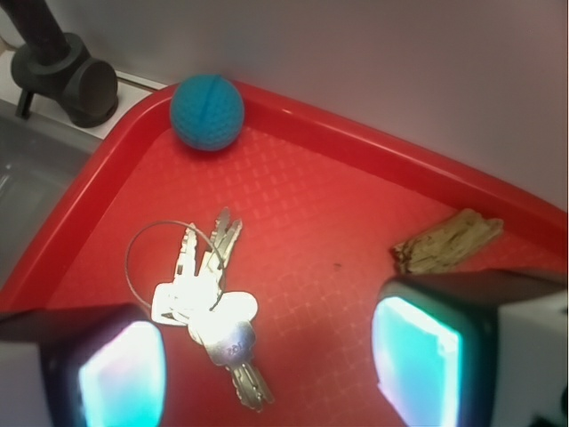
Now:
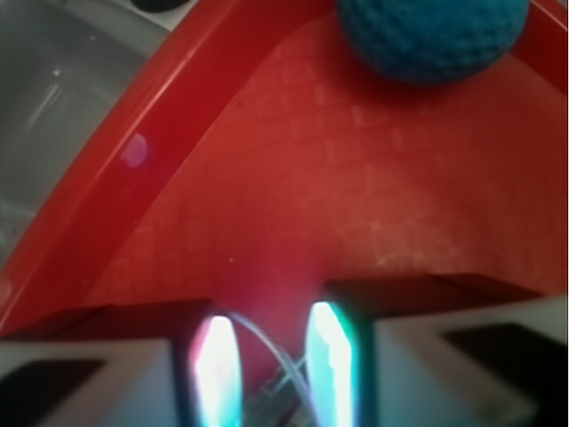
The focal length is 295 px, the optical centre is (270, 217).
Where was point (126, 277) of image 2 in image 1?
[87, 260]
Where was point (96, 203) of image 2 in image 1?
[70, 220]
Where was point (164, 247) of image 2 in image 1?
[106, 240]
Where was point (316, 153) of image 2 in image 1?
[177, 185]
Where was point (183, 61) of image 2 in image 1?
[110, 152]
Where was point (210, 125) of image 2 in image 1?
[125, 180]
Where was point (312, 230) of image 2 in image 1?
[178, 217]
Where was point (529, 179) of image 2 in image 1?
[265, 180]
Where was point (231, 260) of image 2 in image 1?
[142, 238]
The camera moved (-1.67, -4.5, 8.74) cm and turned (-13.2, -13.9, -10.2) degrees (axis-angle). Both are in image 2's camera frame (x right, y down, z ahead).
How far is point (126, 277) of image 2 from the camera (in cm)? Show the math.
In image 1: (87, 260)
Lens distortion: too large to triangulate
Depth ≈ 8.0 cm
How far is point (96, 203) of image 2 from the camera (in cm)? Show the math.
In image 1: (70, 220)
Lens distortion: too large to triangulate
Depth ≈ 7.2 cm
